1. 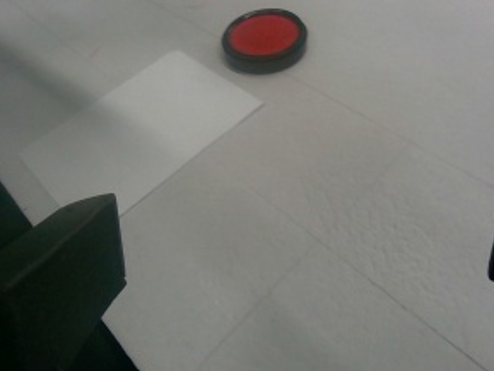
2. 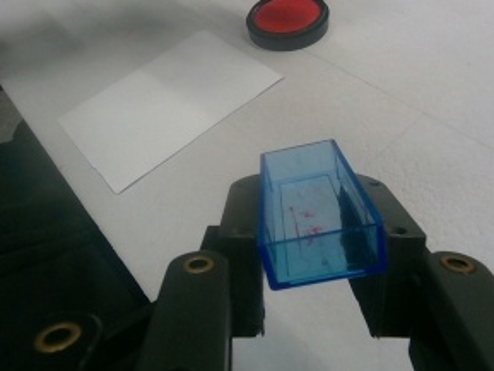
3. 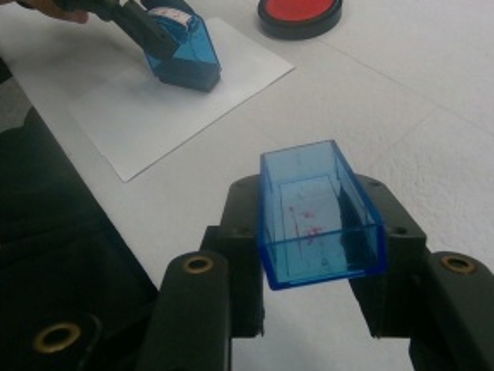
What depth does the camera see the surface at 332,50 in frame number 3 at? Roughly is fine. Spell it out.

Twenty-eight centimetres.

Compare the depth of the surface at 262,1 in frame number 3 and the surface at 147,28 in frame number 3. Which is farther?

The surface at 262,1 in frame number 3.

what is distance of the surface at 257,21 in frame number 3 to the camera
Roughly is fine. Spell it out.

Thirty-two centimetres.

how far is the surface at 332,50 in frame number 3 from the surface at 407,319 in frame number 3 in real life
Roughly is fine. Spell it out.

Twenty-four centimetres.

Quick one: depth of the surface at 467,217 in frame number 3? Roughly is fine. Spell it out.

Nineteen centimetres.

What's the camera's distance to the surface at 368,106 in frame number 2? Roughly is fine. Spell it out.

Twenty-five centimetres.

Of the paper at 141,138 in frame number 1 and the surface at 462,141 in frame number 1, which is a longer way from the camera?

The paper at 141,138 in frame number 1.

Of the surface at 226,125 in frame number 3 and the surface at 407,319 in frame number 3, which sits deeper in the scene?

The surface at 226,125 in frame number 3.

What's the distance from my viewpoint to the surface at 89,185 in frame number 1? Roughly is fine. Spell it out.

Twenty-five centimetres.

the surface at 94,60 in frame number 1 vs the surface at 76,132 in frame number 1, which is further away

The surface at 94,60 in frame number 1.

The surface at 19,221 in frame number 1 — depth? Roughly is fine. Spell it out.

Twenty-five centimetres.

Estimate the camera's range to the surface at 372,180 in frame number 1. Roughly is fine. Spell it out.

Twenty-two centimetres.

